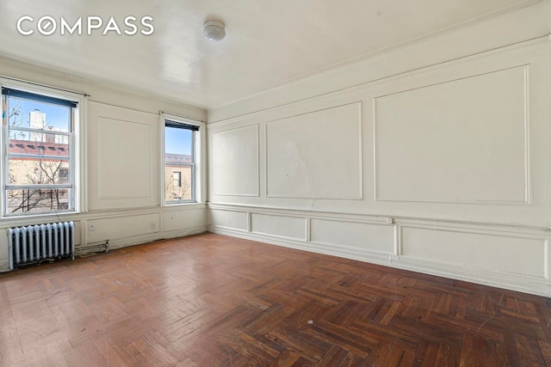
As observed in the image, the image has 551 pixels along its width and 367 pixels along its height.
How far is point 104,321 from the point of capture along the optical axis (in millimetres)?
2145

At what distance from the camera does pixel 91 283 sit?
9.70 feet

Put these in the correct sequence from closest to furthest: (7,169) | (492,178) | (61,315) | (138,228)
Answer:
(61,315) → (492,178) → (7,169) → (138,228)

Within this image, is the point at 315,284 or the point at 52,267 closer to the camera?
the point at 315,284

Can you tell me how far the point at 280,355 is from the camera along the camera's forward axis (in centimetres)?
172

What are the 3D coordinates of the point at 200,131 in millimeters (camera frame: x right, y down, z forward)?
(-1695, -1182, 5797)

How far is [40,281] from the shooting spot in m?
3.02

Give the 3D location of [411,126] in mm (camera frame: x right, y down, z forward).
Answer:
(1702, -713, 3232)

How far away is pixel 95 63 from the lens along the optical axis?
3.59 meters

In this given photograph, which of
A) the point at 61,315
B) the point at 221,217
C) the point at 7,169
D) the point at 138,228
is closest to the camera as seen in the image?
the point at 61,315

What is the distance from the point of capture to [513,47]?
2623 mm

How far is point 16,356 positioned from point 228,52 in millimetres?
3450

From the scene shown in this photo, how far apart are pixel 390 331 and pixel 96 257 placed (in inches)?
164

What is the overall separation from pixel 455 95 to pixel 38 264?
19.2ft

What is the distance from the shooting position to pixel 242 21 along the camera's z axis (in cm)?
268

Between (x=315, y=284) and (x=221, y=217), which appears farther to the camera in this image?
(x=221, y=217)

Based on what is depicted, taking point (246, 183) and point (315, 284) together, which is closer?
point (315, 284)

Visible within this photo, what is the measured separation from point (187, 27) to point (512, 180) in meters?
3.75

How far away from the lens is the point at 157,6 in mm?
2434

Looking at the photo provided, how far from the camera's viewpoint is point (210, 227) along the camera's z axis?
5918 millimetres

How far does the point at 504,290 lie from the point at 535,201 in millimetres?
954

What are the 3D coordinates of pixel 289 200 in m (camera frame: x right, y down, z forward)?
(0.25, 0.30, 4.49)

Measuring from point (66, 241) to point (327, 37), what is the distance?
180 inches
